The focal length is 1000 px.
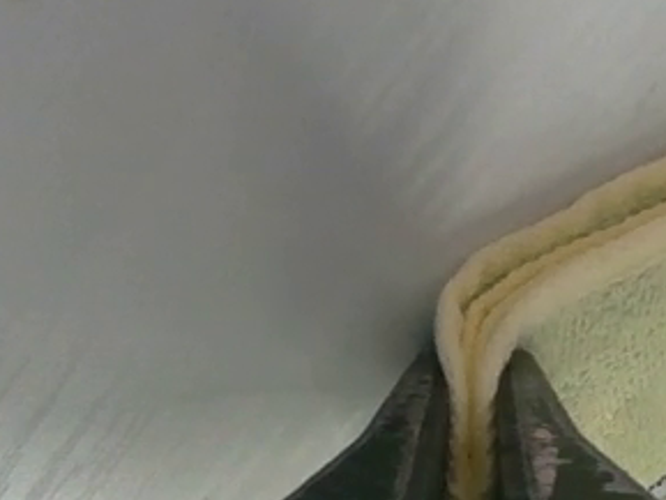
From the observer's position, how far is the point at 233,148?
0.11 meters

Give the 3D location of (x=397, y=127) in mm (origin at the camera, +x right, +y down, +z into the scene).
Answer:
(8, -15, 121)

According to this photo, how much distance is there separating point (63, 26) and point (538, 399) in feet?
0.23

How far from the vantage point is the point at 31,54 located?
9.9 cm

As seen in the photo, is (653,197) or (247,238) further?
(653,197)

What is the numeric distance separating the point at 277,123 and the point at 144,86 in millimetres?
16

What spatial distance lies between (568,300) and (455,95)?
3.6cm

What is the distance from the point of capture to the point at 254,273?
12.5 centimetres

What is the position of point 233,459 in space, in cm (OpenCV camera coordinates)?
(-1.3, 2.9, 14.2)

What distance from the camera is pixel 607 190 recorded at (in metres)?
0.14

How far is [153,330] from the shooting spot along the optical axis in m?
0.12

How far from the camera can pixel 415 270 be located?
0.14 meters

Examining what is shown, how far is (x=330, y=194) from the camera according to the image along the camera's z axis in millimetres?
123

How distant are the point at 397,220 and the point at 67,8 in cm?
5.0

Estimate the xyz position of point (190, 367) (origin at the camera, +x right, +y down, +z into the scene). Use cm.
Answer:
(-1.7, 1.5, 12.9)

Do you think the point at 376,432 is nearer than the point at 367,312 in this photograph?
Yes

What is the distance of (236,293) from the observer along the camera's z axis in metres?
0.13

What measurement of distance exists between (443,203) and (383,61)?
2.4 cm

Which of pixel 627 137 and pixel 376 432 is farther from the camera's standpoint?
pixel 627 137

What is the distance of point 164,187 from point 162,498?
0.05m

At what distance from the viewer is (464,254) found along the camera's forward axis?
0.455 feet
